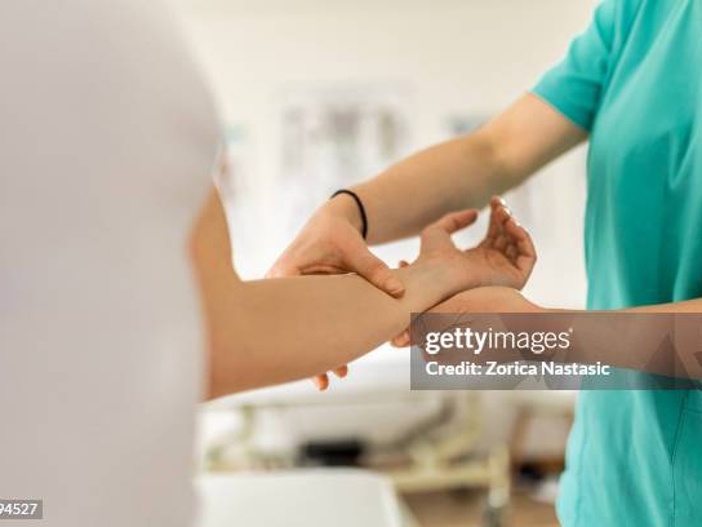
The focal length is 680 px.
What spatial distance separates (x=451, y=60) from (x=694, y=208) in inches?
130

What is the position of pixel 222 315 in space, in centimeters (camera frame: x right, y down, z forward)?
(-11, 4, 56)

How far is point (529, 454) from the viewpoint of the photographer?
371 cm

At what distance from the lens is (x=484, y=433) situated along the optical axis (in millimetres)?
3722

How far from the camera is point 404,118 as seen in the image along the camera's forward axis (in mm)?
3846

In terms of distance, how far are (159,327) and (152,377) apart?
1.2 inches

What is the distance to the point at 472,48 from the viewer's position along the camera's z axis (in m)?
3.81

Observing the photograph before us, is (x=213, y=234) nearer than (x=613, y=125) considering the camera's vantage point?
Yes

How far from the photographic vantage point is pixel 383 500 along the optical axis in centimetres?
162

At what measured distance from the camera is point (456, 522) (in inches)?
123

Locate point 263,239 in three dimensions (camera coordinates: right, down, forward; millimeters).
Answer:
(-485, -133, 3754)

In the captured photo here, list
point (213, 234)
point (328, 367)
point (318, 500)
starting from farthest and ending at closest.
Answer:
point (318, 500)
point (328, 367)
point (213, 234)

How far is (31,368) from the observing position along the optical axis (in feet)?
1.25

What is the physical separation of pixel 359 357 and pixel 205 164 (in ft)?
1.09

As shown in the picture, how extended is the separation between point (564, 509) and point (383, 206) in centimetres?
50

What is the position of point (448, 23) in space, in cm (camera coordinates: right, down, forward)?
(54, -134, 380)

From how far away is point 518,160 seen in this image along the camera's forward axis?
3.32 ft

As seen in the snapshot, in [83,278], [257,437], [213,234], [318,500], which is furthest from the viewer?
[257,437]

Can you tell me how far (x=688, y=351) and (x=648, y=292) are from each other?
18cm

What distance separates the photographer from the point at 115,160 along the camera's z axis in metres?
0.39

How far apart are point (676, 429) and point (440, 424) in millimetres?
2994

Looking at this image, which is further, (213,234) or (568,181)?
(568,181)

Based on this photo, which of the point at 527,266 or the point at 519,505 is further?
the point at 519,505
